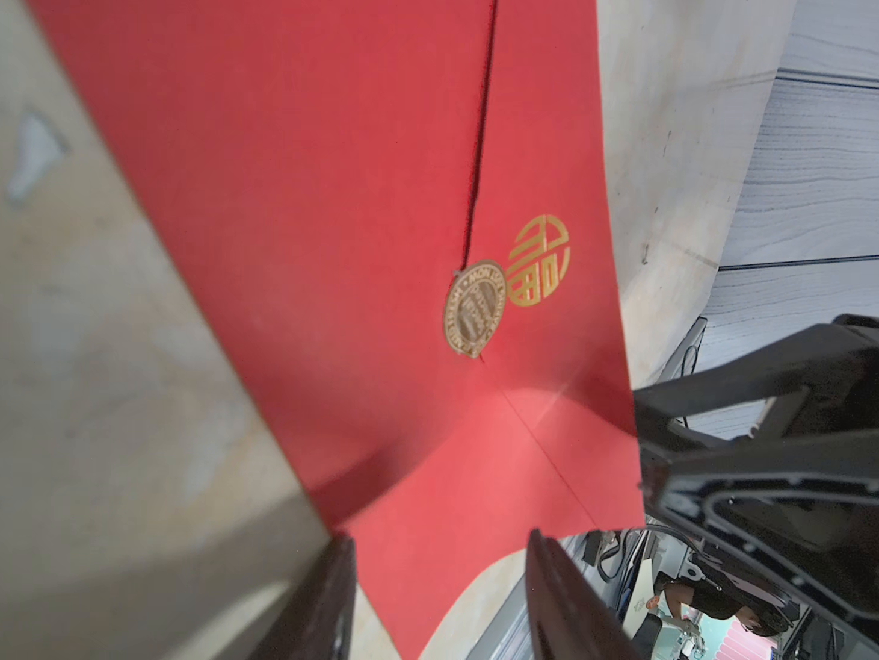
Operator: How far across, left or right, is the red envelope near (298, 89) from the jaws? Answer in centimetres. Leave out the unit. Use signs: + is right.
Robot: -2
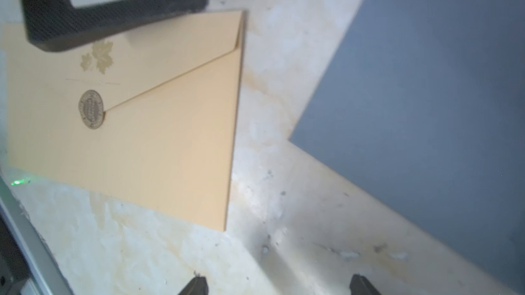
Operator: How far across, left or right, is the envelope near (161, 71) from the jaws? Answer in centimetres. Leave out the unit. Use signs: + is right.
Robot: -7
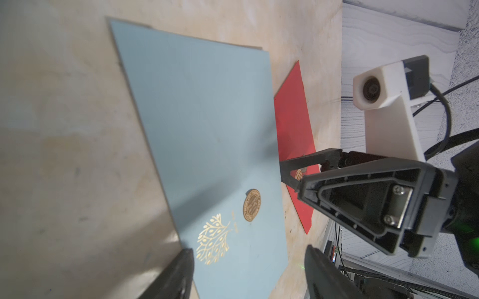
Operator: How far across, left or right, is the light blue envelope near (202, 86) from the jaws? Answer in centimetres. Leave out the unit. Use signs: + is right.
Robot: -2
